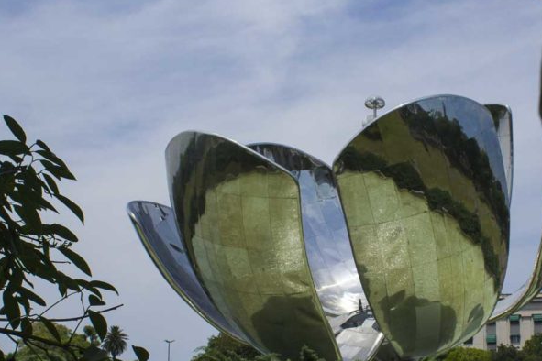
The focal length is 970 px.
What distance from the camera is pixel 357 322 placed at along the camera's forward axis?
48.7 feet

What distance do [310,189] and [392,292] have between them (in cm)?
524

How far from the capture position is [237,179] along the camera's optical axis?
1056cm

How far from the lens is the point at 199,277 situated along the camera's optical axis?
1191cm

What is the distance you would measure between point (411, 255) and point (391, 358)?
15.7 ft

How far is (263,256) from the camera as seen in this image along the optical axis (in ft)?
35.8

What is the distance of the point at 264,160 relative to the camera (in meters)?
10.4

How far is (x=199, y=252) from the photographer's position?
11492 mm

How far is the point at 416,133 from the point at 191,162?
266 cm

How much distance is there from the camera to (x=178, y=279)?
13090mm

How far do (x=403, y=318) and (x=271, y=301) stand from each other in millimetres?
1571

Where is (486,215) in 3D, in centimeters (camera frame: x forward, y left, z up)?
(1030, -232, -38)

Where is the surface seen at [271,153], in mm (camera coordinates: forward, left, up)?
(14738, -20, 404)

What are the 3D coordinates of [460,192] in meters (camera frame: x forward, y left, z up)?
(10.11, -2.00, -0.13)

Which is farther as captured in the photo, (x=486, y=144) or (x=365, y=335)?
(x=365, y=335)

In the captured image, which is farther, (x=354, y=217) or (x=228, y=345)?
(x=228, y=345)

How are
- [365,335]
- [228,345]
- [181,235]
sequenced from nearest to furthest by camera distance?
[181,235], [365,335], [228,345]

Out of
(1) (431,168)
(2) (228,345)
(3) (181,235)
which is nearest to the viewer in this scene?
(1) (431,168)

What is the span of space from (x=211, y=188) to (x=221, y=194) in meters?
0.14

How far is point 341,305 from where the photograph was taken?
50.3 ft

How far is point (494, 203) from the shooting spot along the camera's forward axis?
10.3 meters

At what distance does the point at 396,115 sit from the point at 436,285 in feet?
6.47

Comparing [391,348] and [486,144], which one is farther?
[391,348]
